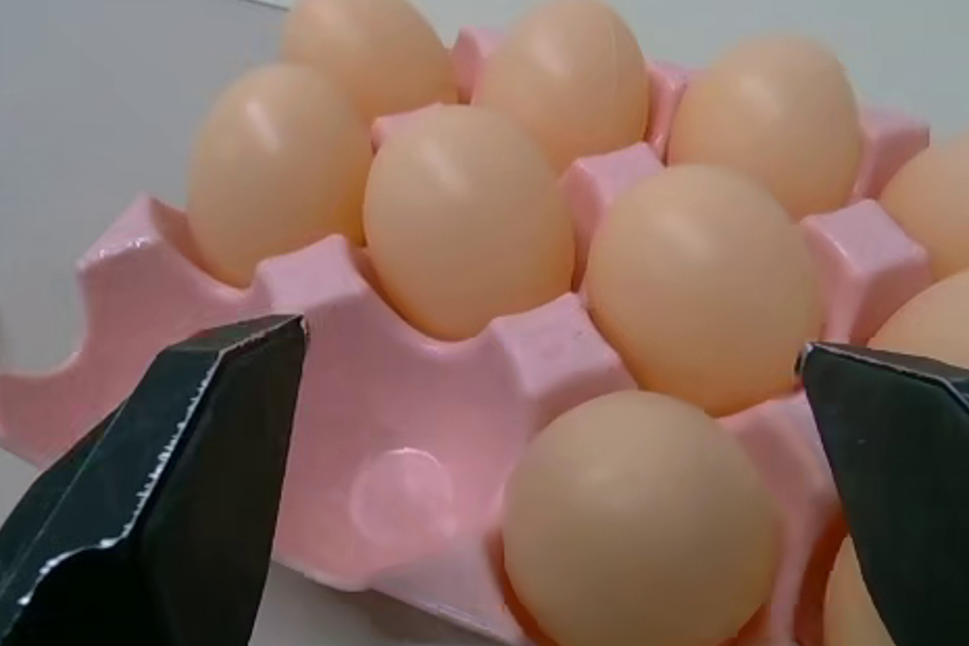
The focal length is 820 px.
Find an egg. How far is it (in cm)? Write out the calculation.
Position in the image: (640, 534)
Edge pixels: (517, 597), (753, 469)
Span in the image = √((753 - 517)² + (597 - 469)²) = 268 px
Real span ≈ 3.8 cm
Distance = focal length · real span / span in the image = 820 · 3.8 / 268 = 11.6 cm
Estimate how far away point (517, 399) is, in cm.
13.8
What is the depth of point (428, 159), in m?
0.15
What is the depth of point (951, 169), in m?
0.16
